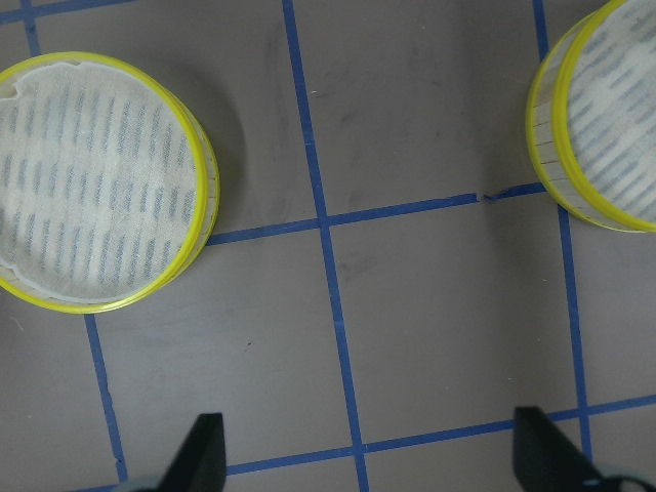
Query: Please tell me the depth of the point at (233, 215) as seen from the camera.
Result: From the lens, the point at (233, 215) is about 461 mm away.
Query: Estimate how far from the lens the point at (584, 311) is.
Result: The point at (584, 311) is at a depth of 480 mm.
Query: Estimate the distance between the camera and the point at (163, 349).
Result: The point at (163, 349) lies at roughly 472 mm from the camera.
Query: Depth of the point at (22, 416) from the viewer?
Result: The range from the camera to the point at (22, 416) is 475 mm.
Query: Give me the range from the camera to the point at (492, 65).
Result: From where the picture was taken, the point at (492, 65) is about 454 mm away.
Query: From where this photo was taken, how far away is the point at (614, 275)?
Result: The point at (614, 275) is at a depth of 477 mm.
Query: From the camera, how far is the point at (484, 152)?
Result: Looking through the camera, the point at (484, 152) is about 462 mm away.
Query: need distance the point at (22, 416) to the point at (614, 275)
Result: Measured point to point, the point at (22, 416) and the point at (614, 275) are 616 mm apart.
